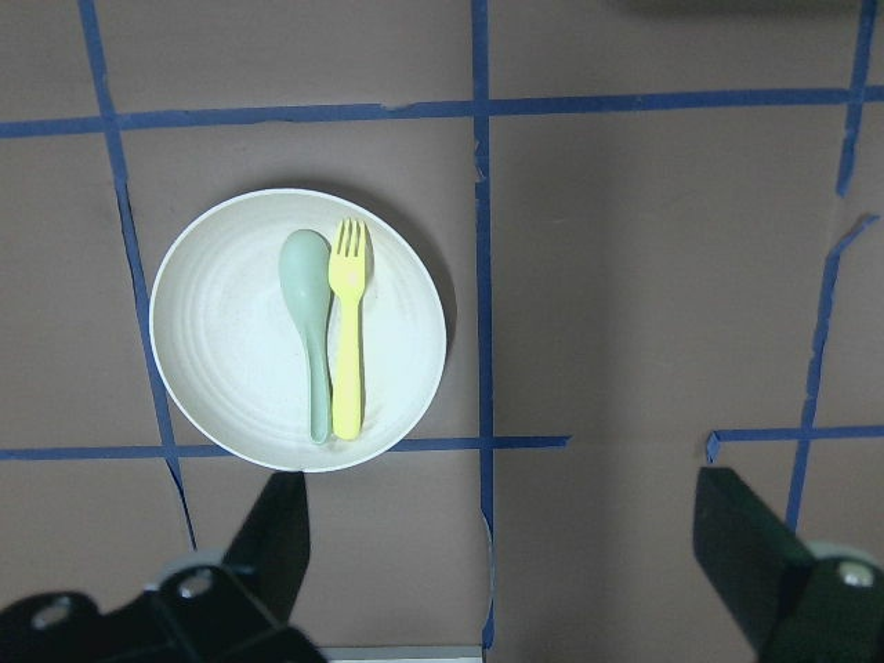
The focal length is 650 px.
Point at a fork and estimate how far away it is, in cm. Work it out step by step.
Pixel: (348, 249)
Edges: (343, 438), (348, 219)
Apparent size = √((348 - 343)² + (438 - 219)²) = 219 px
True size ≈ 15.5 cm
Distance from the camera = focal length · true size / apparent size = 650 · 15.5 / 219 = 46.0 cm
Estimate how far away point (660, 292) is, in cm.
44.9
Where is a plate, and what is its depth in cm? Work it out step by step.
Pixel: (225, 341)
Edges: (149, 330), (445, 330)
Apparent size = 445 - 149 = 296 px
True size ≈ 19.7 cm
Distance from the camera = focal length · true size / apparent size = 650 · 19.7 / 296 = 43.3 cm
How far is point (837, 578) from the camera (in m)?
0.10
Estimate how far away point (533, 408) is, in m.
0.48
